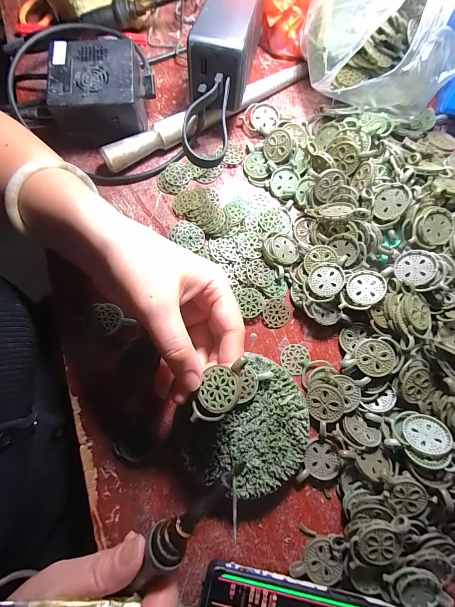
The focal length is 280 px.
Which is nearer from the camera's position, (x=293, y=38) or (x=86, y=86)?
(x=86, y=86)

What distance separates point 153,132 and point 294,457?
0.31 metres

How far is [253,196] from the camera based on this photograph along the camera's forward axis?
0.902ft

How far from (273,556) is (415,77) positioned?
39.4cm

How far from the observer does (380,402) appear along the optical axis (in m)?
0.22

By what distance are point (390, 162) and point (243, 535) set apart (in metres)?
0.33

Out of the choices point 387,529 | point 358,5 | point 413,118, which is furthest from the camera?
point 413,118

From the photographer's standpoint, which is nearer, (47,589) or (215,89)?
(47,589)

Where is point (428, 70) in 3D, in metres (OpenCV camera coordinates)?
(0.162, -0.189, 0.223)

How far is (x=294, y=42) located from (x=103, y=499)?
1.543 ft

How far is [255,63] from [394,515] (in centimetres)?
44.2

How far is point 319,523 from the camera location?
0.22 metres

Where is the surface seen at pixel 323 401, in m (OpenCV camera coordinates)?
(0.077, 0.079, 0.224)

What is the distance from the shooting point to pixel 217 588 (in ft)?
0.64

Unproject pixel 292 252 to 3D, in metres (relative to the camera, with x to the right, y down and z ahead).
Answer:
(0.059, -0.047, 0.254)

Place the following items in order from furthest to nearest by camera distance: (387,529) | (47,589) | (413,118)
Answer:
(413,118)
(387,529)
(47,589)

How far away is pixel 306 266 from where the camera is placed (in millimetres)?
248

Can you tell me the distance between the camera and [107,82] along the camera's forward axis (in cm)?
24.2

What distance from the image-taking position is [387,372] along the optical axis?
21.6 cm

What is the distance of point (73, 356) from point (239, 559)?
0.680ft

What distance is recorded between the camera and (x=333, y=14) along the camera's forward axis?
232 millimetres

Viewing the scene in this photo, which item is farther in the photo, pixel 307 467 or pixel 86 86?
pixel 86 86

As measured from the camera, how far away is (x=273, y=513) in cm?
21.8
